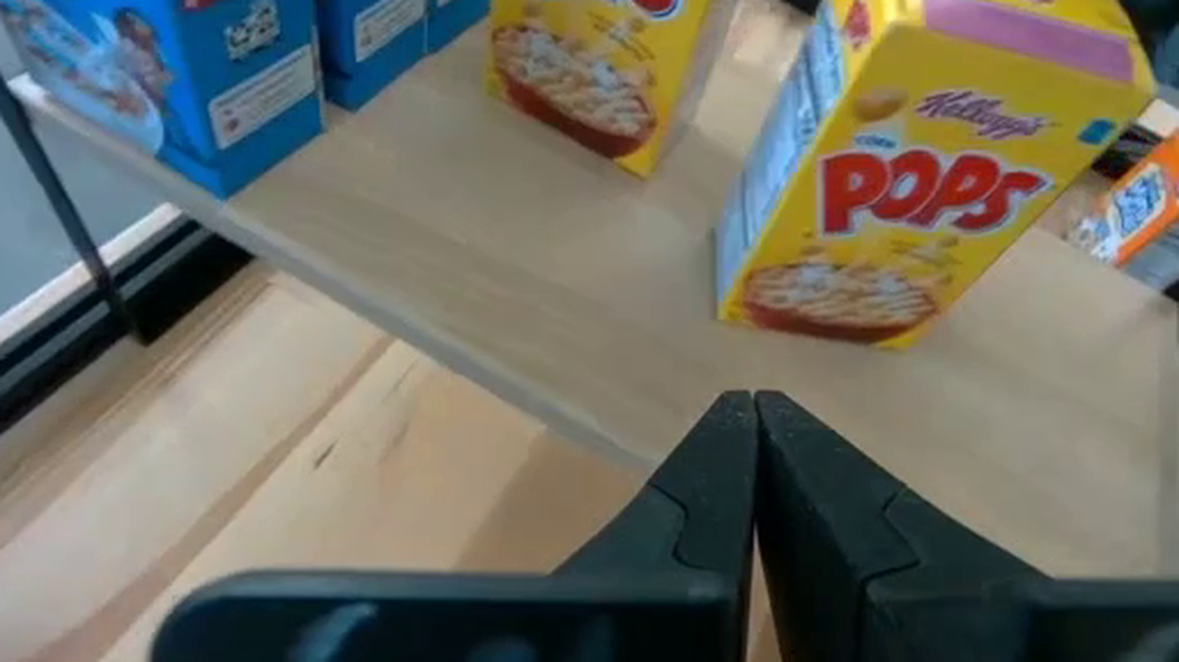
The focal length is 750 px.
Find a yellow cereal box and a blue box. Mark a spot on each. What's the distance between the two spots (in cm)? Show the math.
Yellow cereal box: at (971, 77), depth ≈ 16.5 cm
Blue box: at (373, 40), depth ≈ 24.3 cm
Gap across the image ≈ 17.0 cm
Depth gap = 24.3 − 16.5 = 7.8 cm
Distance = √(gap across the image² + depth gap²) = √(17.0² + 7.8²) = 18.7 cm
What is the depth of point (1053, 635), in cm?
3.6
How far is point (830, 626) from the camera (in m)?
0.07
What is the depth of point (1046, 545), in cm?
23.8
